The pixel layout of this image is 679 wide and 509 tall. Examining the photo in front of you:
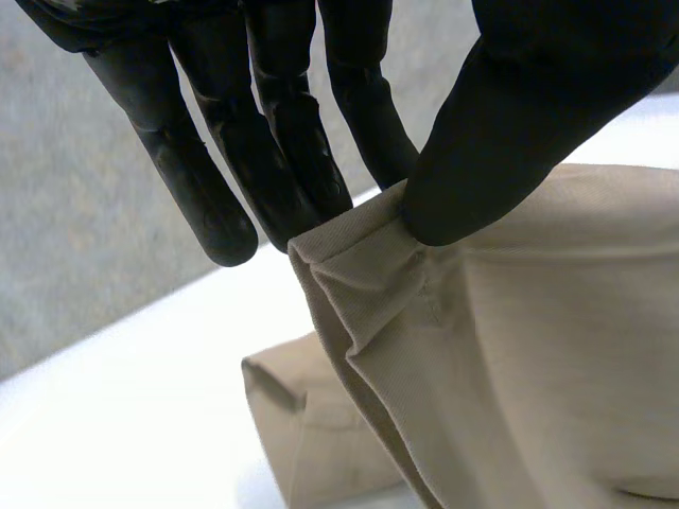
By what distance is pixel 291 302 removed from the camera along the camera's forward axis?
577 millimetres

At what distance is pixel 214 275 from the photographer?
737mm

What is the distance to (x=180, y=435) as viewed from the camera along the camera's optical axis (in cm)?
42.9

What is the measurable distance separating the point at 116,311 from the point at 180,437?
36.0 cm

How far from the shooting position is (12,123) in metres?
0.59

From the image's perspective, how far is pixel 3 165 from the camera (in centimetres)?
59.4

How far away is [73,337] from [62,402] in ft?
0.57

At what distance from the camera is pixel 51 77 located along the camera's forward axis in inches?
23.41

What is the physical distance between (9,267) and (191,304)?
272 millimetres

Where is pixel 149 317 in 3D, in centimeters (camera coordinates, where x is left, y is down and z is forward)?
(31.2, 9.7, 67.7)

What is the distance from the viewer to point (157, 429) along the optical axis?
1.450 ft

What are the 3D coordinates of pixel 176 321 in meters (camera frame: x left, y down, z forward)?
(0.251, 0.098, 0.636)

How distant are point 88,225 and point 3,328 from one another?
0.20 meters

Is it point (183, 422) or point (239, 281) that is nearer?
point (183, 422)

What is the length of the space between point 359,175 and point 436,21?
13.87 inches

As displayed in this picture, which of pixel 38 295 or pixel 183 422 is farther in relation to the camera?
pixel 38 295

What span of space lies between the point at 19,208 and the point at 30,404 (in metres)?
0.28

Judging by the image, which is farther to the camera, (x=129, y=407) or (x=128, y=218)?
(x=128, y=218)

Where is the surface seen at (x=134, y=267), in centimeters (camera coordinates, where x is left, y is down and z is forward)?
(34.7, 1.6, 69.8)

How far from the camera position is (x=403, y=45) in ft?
2.69

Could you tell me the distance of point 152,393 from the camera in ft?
1.64
